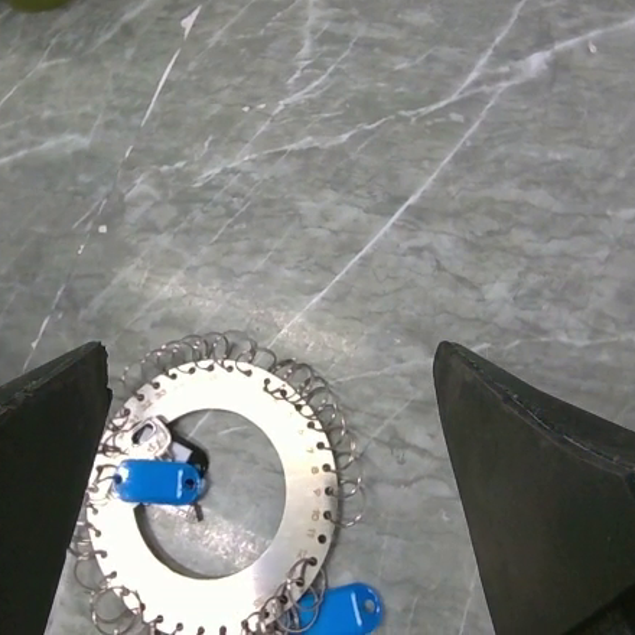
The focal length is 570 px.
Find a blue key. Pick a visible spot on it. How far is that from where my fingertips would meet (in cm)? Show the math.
Where the fingertips would meet: at (268, 356), depth ≈ 14.9 cm
Blue key: at (152, 482), depth ≈ 30.0 cm
Forward = object depth − fingertip depth = 30.0 − 14.9 = 15.1 cm
Right of the fingertips ≈ -6.7 cm
Down from the fingertips ≈ 8.6 cm
Straight-line distance = √(forward² + right² + down²) = √(15.1² + (-6.7)² + 8.6²) = 18.6 cm
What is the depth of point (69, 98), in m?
0.41
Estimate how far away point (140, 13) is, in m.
0.41
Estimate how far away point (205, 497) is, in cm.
30.4
